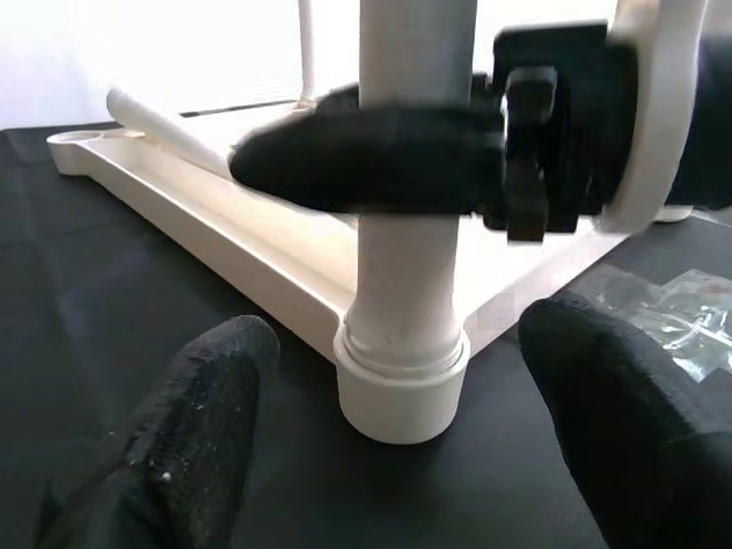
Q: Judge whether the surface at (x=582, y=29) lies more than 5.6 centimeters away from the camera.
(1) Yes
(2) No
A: 1
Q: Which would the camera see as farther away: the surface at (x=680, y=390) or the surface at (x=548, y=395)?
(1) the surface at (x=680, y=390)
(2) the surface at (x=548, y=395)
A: 2
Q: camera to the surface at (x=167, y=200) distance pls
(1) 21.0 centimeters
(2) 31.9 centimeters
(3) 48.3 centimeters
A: 2
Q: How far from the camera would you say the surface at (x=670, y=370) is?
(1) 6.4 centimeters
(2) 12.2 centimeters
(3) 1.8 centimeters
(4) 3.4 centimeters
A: 1
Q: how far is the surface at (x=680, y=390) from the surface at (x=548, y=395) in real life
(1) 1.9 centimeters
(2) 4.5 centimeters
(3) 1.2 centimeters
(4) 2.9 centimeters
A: 4
